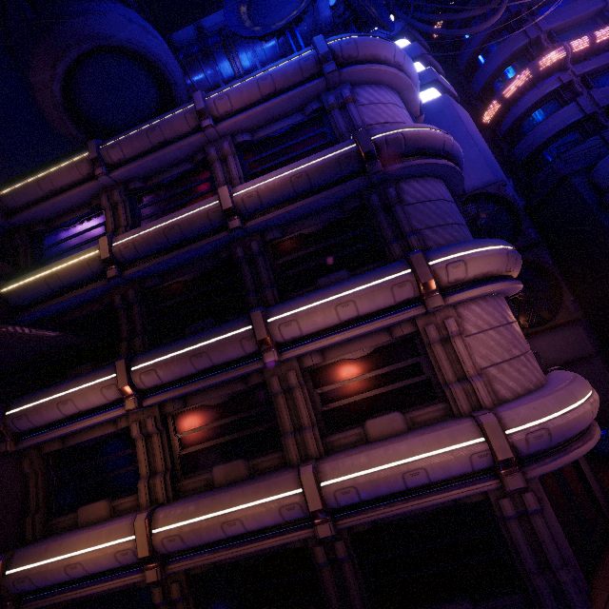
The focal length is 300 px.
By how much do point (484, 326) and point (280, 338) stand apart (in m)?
6.20

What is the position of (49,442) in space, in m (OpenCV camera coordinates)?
(-9.18, 4.94, 10.95)

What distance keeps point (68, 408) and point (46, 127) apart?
51.5 feet

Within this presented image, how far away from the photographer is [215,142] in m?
12.3

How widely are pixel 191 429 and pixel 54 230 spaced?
11.1 m

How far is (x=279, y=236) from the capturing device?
11.0m

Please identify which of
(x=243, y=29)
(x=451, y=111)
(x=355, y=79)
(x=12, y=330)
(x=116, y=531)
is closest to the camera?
(x=12, y=330)

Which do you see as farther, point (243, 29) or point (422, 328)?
point (243, 29)

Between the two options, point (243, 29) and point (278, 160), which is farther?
point (243, 29)

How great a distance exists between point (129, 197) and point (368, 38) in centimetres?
1133

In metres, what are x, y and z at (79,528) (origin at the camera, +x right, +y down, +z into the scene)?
(-7.23, 7.20, 9.78)

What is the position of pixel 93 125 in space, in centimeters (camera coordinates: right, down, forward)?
(-934, -795, 1350)

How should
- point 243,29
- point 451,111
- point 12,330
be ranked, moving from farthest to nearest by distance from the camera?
point 451,111 > point 243,29 > point 12,330

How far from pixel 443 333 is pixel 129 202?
1317 cm

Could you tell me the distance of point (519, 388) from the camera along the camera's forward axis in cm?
872

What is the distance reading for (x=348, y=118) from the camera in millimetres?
11469

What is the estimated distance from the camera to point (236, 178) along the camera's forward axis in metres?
11.7

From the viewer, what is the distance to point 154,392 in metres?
10.0

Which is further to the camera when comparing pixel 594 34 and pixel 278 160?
pixel 594 34

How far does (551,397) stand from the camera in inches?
310

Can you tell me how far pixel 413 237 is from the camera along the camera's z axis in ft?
31.7

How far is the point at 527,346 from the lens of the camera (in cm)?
962

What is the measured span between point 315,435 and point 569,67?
30.4 m
